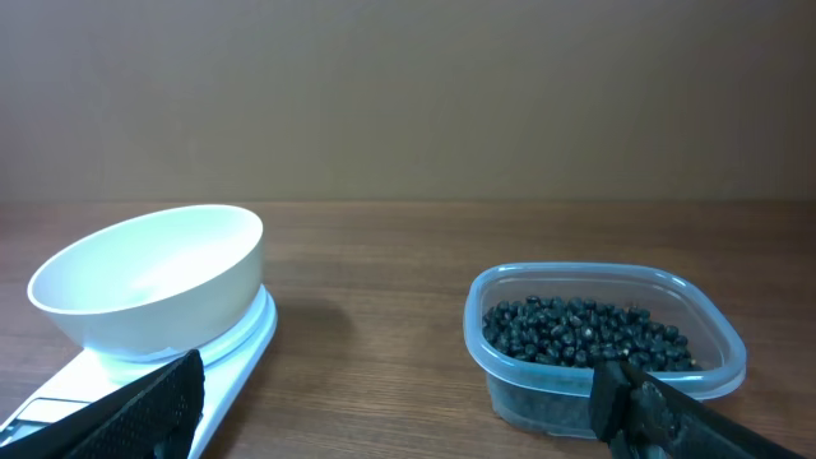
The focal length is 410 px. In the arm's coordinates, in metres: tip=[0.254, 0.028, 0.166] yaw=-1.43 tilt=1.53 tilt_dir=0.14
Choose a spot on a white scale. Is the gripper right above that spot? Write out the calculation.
White scale: at (94, 374)
Where the gripper would land: below the picture
Gap right in the picture ≈ -0.253 m
Gap up in the picture ≈ 0.163 m
Picture right, in the arm's axes = (cos(yaw), sin(yaw)) = (cos(-1.43), sin(-1.43)) = (0.140, -0.990)
Picture up, in the arm's axes = (-sin(yaw), cos(yaw)) = (0.990, 0.140)
Move = gap right × picture right + gap up × picture up = -0.253 × (0.140, -0.990) + 0.163 × (0.990, 0.140) = (0.126, 0.273) m
Goal = tip + move = (0.254, 0.028) + (0.126, 0.273) = (0.380, 0.301) m
Length of the move = √(0.126² + 0.273²) = 0.301 m
Lined up (within 0.02 m)? 0.301 ≥ 0.02, so no
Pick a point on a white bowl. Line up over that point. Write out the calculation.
White bowl: at (145, 288)
Where the gripper would land: below the picture
Gap right in the picture ≈ -0.251 m
Gap up in the picture ≈ 0.246 m
Picture right, in the arm's axes = (cos(yaw), sin(yaw)) = (cos(-1.43), sin(-1.43)) = (0.140, -0.990)
Picture up, in the arm's axes = (-sin(yaw), cos(yaw)) = (0.990, 0.140)
Move = gap right × picture right + gap up × picture up = -0.251 × (0.140, -0.990) + 0.246 × (0.990, 0.140) = (0.208, 0.283) m
Goal = tip + move = (0.254, 0.028) + (0.208, 0.283) = (0.462, 0.311) m
Length of the move = √(0.208² + 0.283²) = 0.351 m
Lined up already (within 0.02 m)? 0.351 ≥ 0.02, so no
